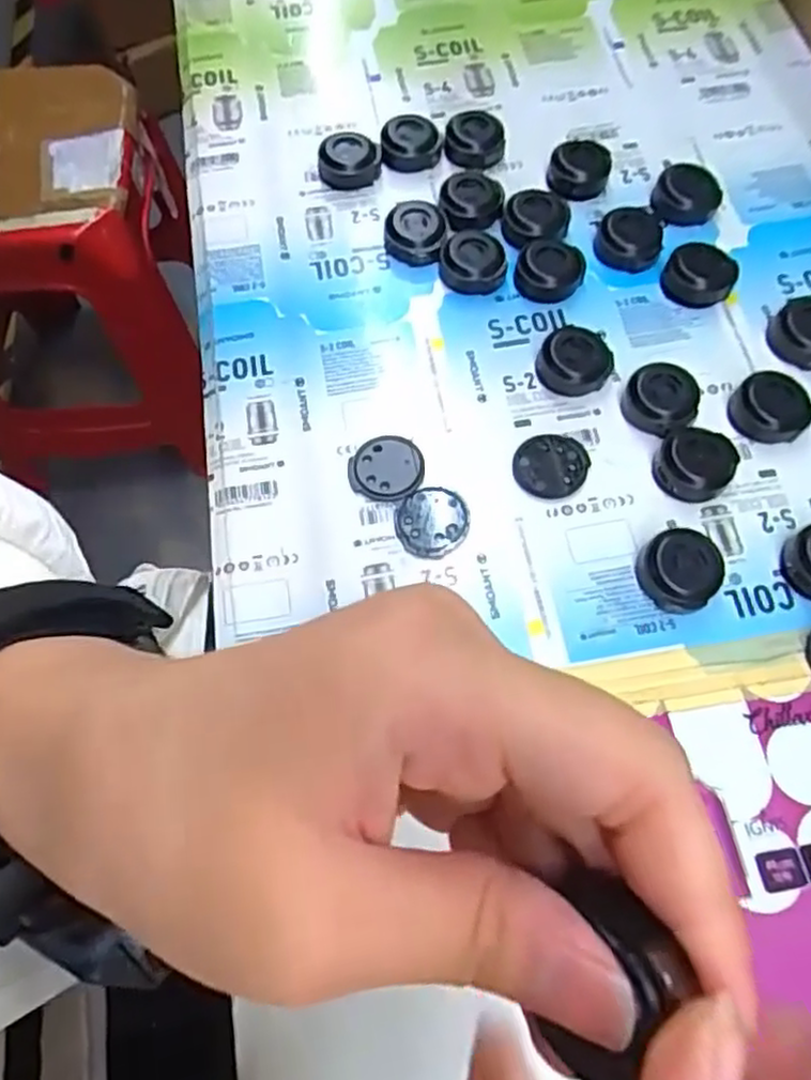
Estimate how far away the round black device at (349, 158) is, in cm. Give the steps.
Edges: (317, 161), (381, 161)
True span ≈ 3.1 cm
Span in pixels = 381 - 317 = 64 px
Focal length ≈ 730 px
Depth = focal length × true span / span in pixels = 730 × 3.1 / 64 = 35.4 cm
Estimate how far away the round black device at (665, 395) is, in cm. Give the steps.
Edges: (620, 400), (700, 400)
True span ≈ 3.3 cm
Span in pixels = 700 - 620 = 80 px
Depth = focal length × true span / span in pixels = 730 × 3.3 / 80 = 30.1 cm
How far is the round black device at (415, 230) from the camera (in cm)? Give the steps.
Edges: (415, 200), (415, 267)
True span ≈ 3.1 cm
Span in pixels = 267 - 200 = 67 px
Depth = focal length × true span / span in pixels = 730 × 3.1 / 67 = 33.8 cm
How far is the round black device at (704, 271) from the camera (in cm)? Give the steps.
Edges: (660, 275), (738, 275)
True span ≈ 3.6 cm
Span in pixels = 738 - 660 = 78 px
Depth = focal length × true span / span in pixels = 730 × 3.6 / 78 = 33.7 cm
